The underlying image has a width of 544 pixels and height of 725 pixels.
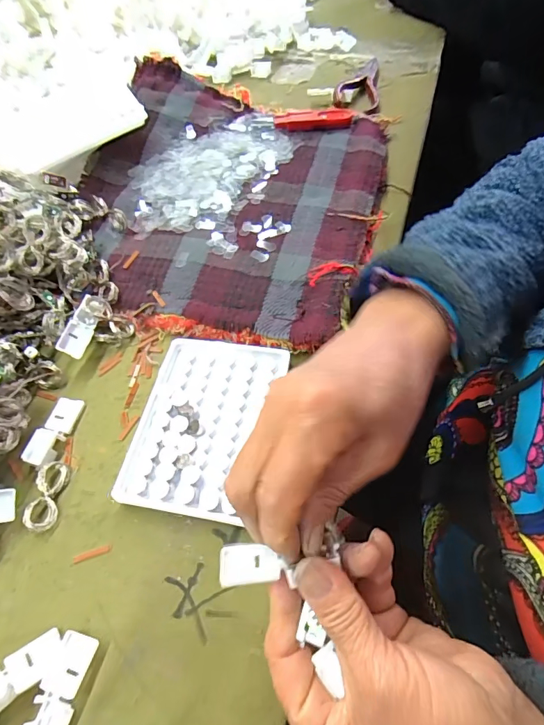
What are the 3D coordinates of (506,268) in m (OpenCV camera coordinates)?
(0.130, -0.052, 0.243)

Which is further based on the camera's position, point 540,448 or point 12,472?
point 12,472

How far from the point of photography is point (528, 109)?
70.1 centimetres

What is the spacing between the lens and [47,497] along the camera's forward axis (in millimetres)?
282

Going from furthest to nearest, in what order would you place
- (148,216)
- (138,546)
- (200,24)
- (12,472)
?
1. (200,24)
2. (148,216)
3. (12,472)
4. (138,546)

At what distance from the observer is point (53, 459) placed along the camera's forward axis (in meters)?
0.298

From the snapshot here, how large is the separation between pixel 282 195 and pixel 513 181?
0.206 m

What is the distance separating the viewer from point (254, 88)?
589 mm

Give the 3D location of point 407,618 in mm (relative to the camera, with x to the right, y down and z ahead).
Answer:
(69, 130, 218)

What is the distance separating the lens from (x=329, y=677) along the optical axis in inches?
7.35

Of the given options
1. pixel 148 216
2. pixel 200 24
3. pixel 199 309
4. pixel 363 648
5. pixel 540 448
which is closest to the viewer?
pixel 363 648

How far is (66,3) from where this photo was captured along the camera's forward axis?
2.011 feet

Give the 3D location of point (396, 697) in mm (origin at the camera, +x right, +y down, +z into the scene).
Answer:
(47, 127, 161)

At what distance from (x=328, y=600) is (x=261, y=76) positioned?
2.183ft

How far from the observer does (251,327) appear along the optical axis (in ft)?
1.108

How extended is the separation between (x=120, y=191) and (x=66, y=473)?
29.4cm

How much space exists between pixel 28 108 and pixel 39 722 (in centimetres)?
64.1

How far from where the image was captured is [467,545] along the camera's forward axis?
330 mm

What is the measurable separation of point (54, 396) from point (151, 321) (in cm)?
9.4

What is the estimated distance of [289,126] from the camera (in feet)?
1.586

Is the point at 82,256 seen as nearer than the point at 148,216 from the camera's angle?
Yes

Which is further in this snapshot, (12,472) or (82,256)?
(82,256)

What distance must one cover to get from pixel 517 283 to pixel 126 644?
0.296m
